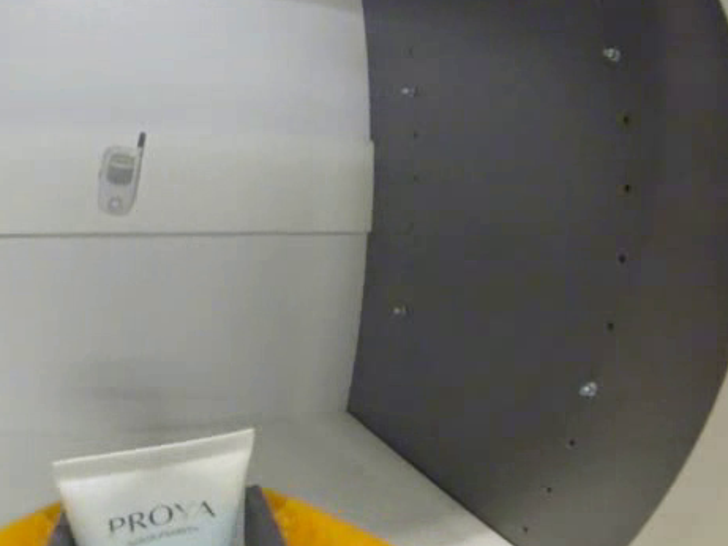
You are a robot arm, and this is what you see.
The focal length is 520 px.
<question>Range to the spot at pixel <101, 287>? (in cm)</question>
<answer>32.4</answer>
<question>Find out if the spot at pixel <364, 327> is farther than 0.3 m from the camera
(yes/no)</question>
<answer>Yes.</answer>
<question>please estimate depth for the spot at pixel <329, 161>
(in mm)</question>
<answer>408</answer>
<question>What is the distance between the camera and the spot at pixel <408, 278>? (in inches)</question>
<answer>15.2</answer>
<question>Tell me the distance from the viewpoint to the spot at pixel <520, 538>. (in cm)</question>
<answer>26.1</answer>
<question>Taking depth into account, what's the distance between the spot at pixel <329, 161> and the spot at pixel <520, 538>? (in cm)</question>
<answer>34.4</answer>
